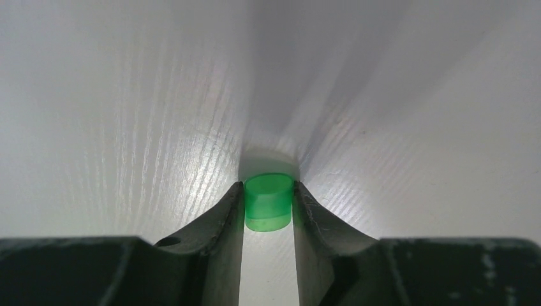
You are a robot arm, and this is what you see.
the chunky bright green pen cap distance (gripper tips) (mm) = 12
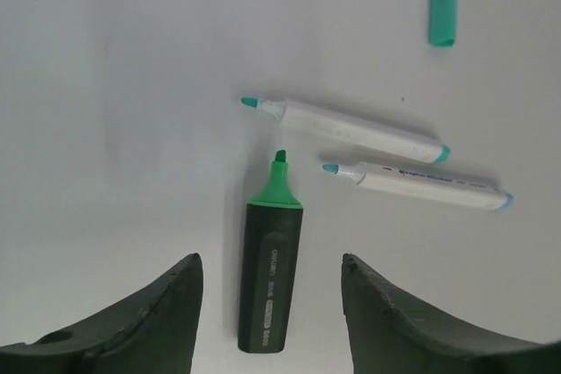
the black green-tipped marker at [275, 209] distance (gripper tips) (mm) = 35
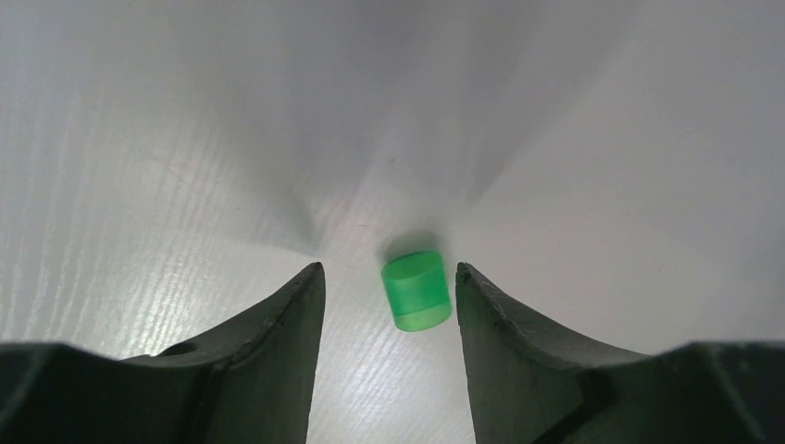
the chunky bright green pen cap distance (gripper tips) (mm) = 14
